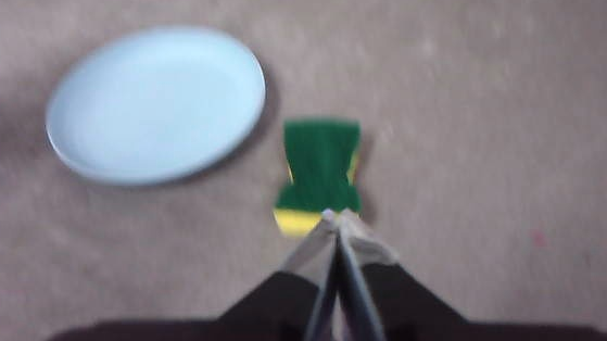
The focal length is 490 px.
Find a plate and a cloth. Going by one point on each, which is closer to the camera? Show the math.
Plate: pixel (157, 103), depth ≈ 48.1 cm
Cloth: pixel (320, 160), depth ≈ 40.3 cm
Comparison: 40.3 < 48.1
Closer: cloth
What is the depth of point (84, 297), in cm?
37.0
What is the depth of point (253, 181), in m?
0.43
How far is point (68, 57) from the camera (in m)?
0.54
